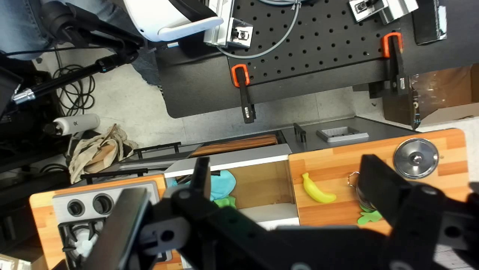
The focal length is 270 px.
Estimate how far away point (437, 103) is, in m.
1.072
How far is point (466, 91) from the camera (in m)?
1.079
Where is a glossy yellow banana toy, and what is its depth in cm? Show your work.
Location: (323, 197)
Edge pixels: (303, 180), (331, 202)
Size in pixels = √((331 - 303)² + (202 - 180)²) = 36 px
True size ≈ 8.2 cm
Distance = focal length · true size / size in pixels = 270 · 8.2 / 36 = 61.5 cm
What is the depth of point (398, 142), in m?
0.649
